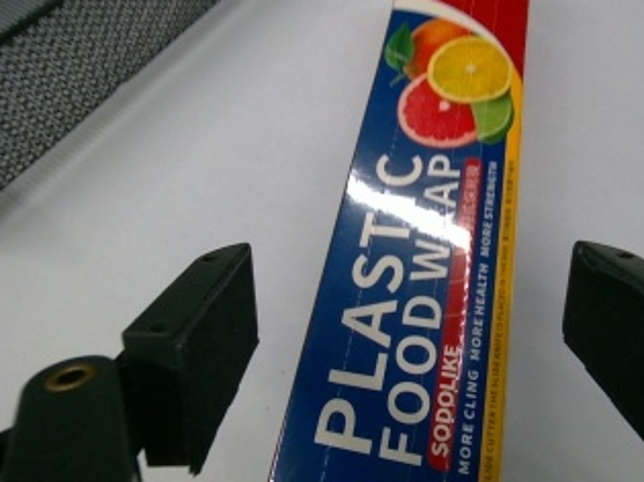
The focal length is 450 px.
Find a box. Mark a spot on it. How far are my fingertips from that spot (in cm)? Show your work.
Where the fingertips would meet: at (406, 262), depth ≈ 11.2 cm
Box: at (395, 417), depth ≈ 10.7 cm
Forward = object depth - fingertip depth = 10.7 - 11.2 = -0.5 cm
Right of the fingertips ≈ -0.3 cm
Down from the fingertips ≈ 3.7 cm
Distance = √(forward² + right² + down²) = √((-0.5)² + (-0.3)² + 3.7²) = 3.7 cm
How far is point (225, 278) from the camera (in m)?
0.082
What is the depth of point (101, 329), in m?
0.183
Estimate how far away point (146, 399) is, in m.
0.066
